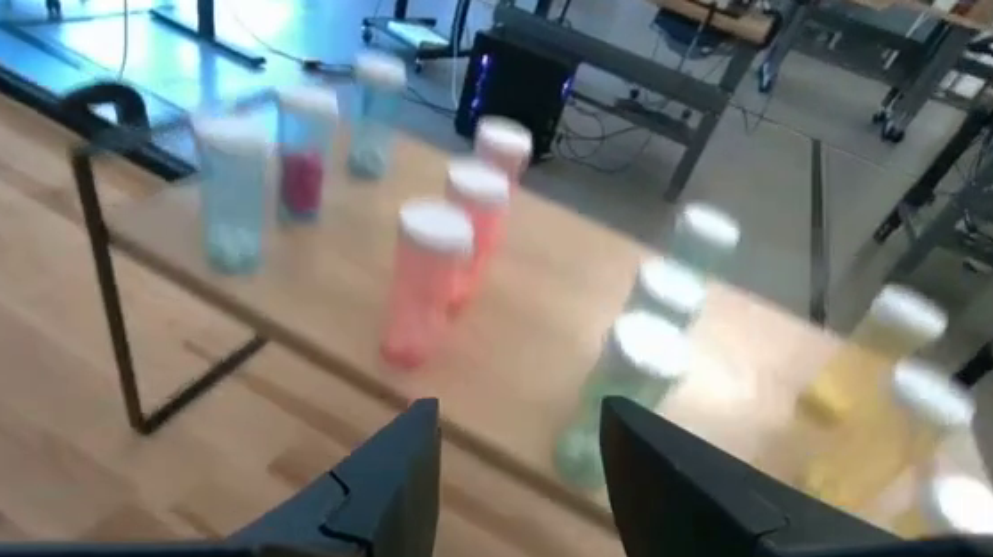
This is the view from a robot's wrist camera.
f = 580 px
Would you say the rounded white cap at (652, 340) is left or right of the gripper? Tell me briefly.

That's right.

In 3D, how far are the fingertips from the pink bottle at (435, 239) (cm)? Tell me briefly.

Roughly 9.9 centimeters.

Along the approach vector, what's the offset from the TCP to the rounded white cap at (652, 340) (cm)? Tell me briefly.

Approximately 9.1 centimeters.

